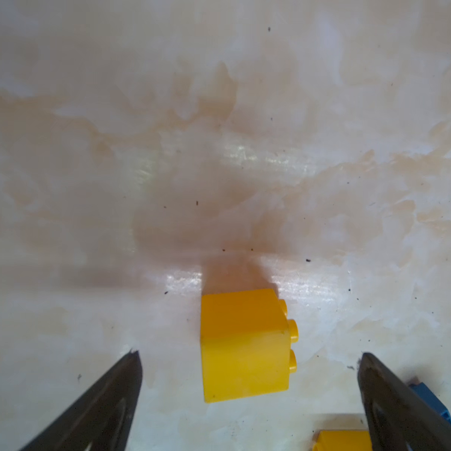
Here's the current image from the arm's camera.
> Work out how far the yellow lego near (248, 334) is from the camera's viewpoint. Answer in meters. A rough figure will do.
Its depth is about 0.11 m.
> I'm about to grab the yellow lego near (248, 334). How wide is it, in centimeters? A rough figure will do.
My estimate is 4 cm.
